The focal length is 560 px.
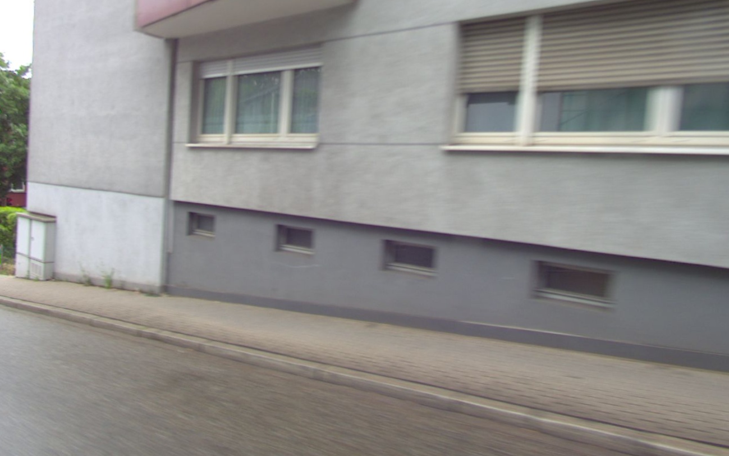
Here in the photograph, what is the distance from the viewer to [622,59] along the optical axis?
5.70 m

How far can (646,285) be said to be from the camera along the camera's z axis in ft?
18.0

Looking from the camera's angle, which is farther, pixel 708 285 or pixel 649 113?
pixel 649 113

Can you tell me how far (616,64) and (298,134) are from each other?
4220 millimetres

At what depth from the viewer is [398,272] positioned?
7.06 metres

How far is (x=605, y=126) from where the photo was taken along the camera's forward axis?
582 cm

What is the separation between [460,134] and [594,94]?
143cm

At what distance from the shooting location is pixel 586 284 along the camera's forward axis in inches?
246

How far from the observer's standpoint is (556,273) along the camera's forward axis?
6.37 m

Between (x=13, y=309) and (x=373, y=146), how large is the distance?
7.15m

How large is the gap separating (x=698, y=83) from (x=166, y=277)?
8.29 m

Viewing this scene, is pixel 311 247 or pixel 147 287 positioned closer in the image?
pixel 311 247

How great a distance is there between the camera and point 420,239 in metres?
6.87

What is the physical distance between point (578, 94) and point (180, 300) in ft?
21.8

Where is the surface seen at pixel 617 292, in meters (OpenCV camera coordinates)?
(2.59, 0.65, 6.08)

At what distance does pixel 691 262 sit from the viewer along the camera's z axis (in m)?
5.27

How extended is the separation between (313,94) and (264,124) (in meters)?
1.09

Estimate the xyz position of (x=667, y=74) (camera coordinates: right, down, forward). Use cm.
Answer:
(276, -137, 541)

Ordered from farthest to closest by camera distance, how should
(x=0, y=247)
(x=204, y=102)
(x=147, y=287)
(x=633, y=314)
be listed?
1. (x=0, y=247)
2. (x=147, y=287)
3. (x=204, y=102)
4. (x=633, y=314)

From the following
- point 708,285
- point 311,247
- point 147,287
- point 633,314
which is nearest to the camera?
point 708,285

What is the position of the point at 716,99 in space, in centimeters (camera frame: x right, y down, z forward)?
(316, -113, 538)

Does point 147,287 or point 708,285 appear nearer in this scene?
point 708,285

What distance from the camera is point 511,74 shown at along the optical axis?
6.27 meters
